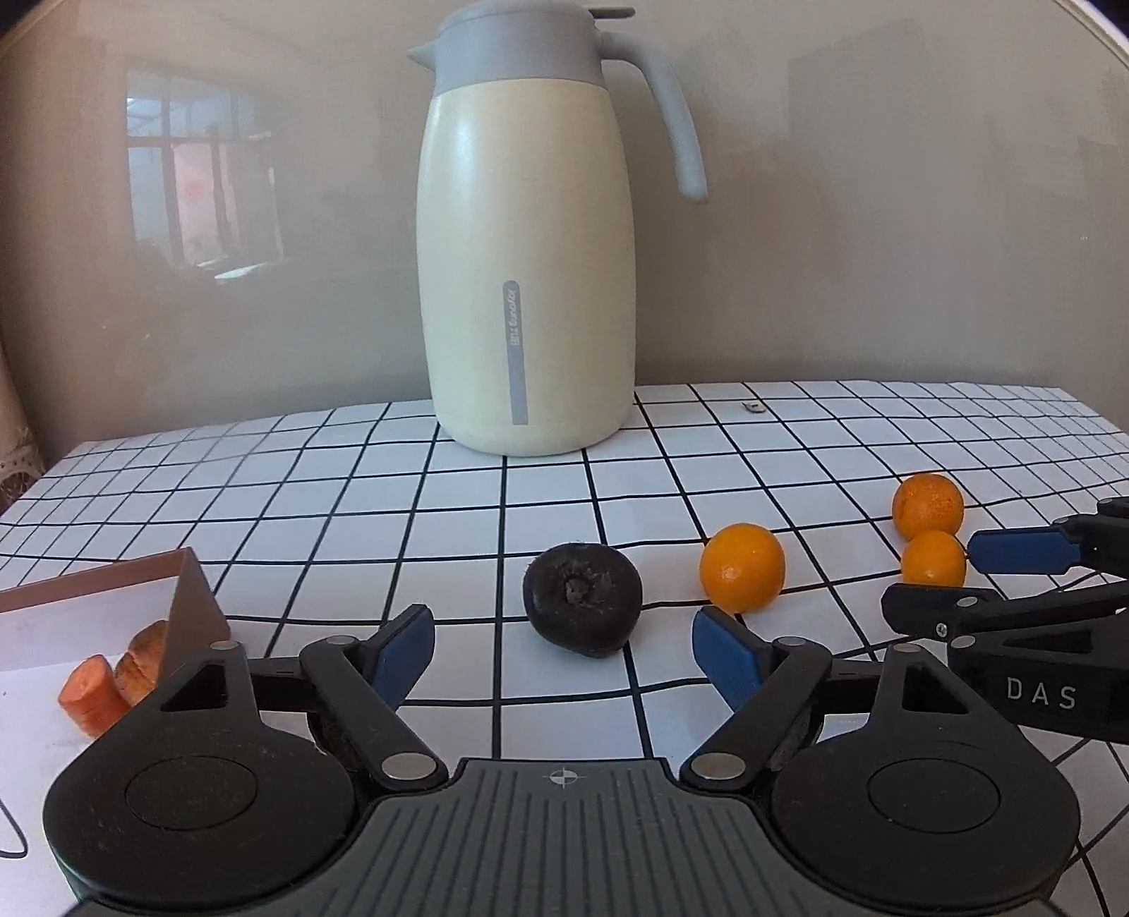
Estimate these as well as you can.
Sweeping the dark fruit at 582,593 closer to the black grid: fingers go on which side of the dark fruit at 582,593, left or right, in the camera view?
right
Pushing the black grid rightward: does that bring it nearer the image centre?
yes
